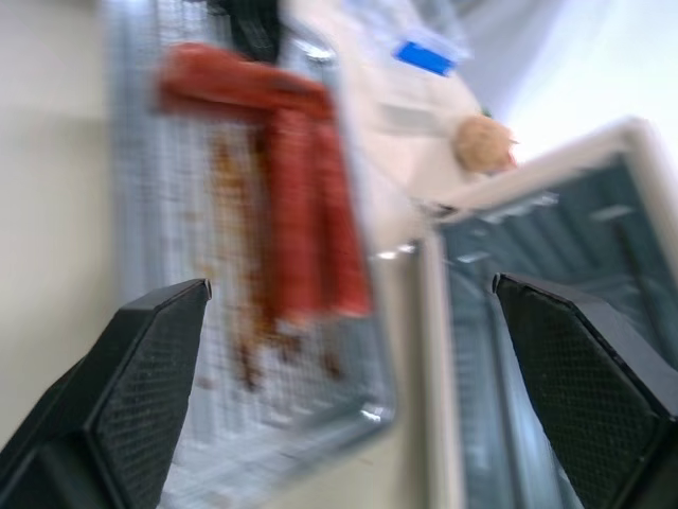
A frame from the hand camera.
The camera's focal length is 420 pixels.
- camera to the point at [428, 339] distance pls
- 11.0 inches
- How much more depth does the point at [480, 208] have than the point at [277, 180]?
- 4.7 inches
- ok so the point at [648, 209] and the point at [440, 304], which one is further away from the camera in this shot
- The point at [440, 304]
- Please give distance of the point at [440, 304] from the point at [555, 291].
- 8.8 inches
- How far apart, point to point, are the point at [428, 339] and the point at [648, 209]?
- 6.0 inches
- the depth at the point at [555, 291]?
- 3.2 inches
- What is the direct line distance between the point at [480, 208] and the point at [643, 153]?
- 4.5 inches
